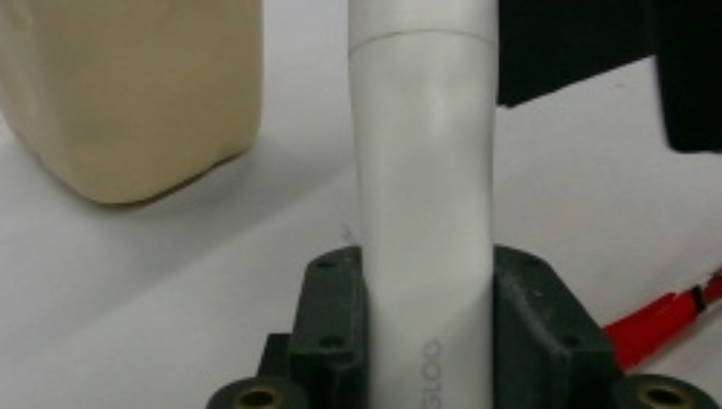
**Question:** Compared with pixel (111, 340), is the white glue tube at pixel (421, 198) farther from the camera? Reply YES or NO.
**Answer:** NO.

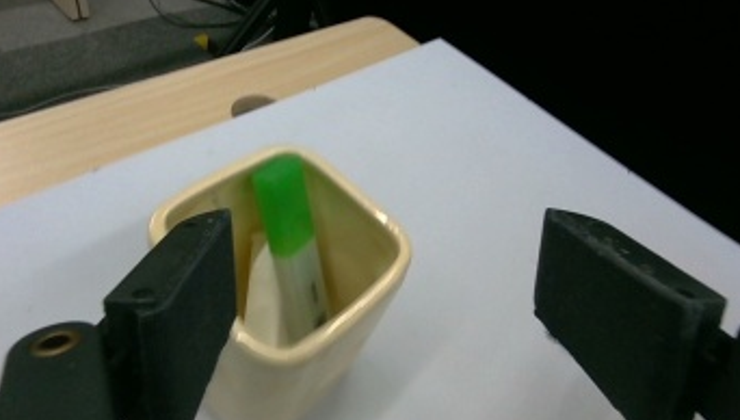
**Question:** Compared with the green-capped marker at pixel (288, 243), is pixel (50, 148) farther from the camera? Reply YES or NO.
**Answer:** YES.

